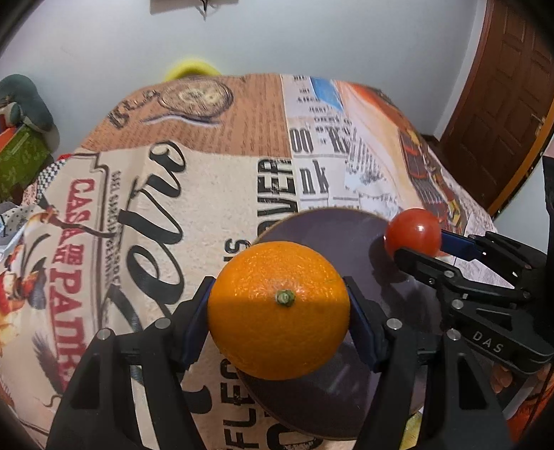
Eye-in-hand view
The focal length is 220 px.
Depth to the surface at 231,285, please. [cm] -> 8.8 centimeters
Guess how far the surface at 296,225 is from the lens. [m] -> 0.185 meters
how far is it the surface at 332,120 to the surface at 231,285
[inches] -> 12.5 inches
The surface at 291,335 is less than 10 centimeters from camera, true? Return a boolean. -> true
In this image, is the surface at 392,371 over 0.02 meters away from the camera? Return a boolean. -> true
